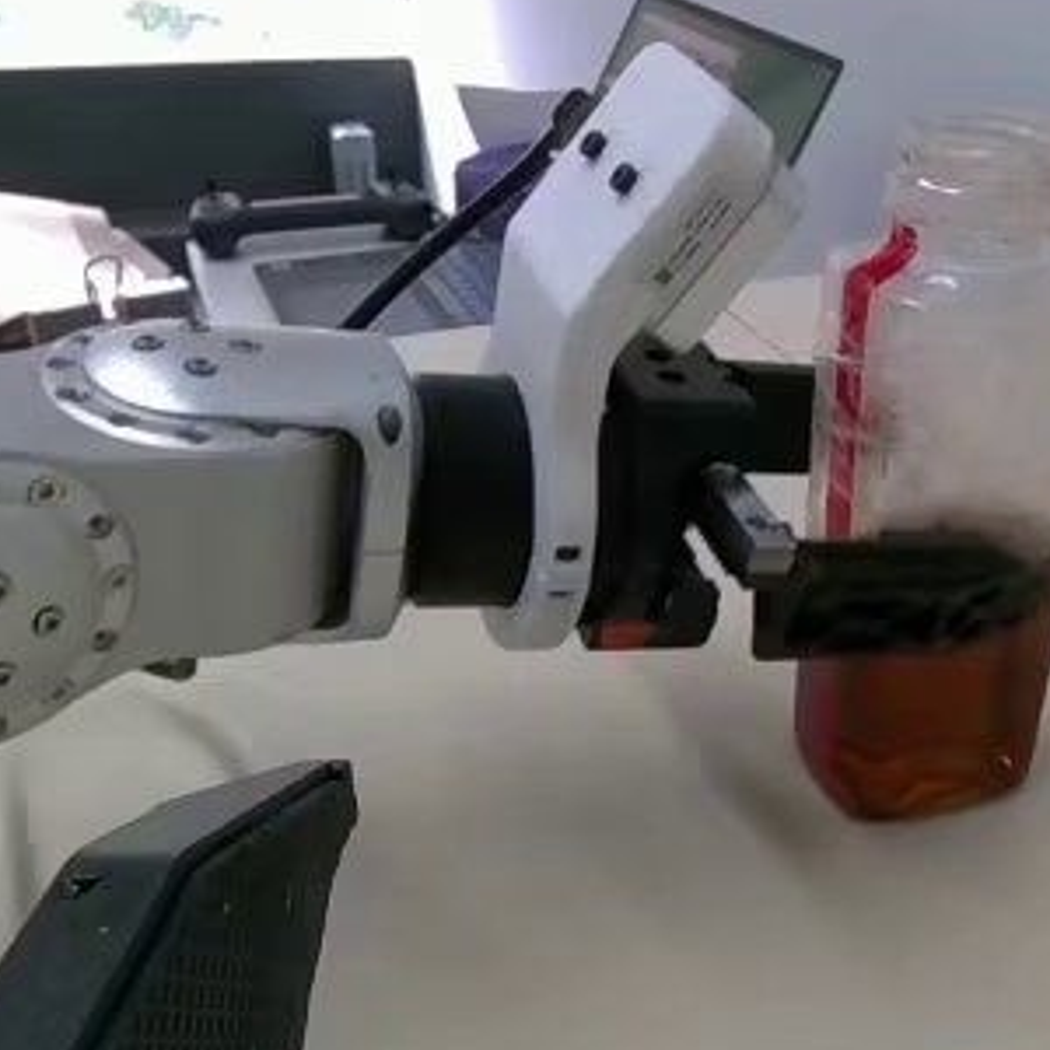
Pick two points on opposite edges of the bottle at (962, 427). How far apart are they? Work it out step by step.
Real size ≈ 15.7 cm
Edge pixels: (937, 815), (983, 116)
Size in the image = √((983 - 937)² + (815 - 116)²) = 701 px
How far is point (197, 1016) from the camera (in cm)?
7.4
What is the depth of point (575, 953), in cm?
29.4
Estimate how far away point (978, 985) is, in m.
0.29
